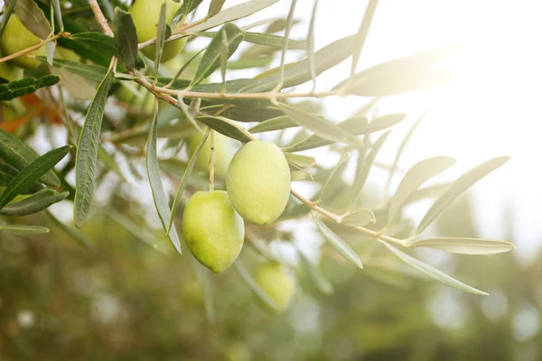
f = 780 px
Q: Distance from the olive stem @ x=211, y=162 to the spot at pixel x=413, y=68 (cm)? A rough figure will do. Leave out the unit.
A: 8
Q: how far apart the narrow green leaf @ x=89, y=153 and the spot at pixel x=262, y=208
Answer in cm. A rough figure will do. Leave out the unit.
A: 6
Q: Guess how far the unripe fruit @ x=258, y=182 is from the lens. Answer in cm. A rough figure will do. Leave out the unit.
A: 23
Q: What's the depth to the narrow green leaf @ x=89, y=153 (cm)? A rough figure will do. Leave out the unit.
A: 24
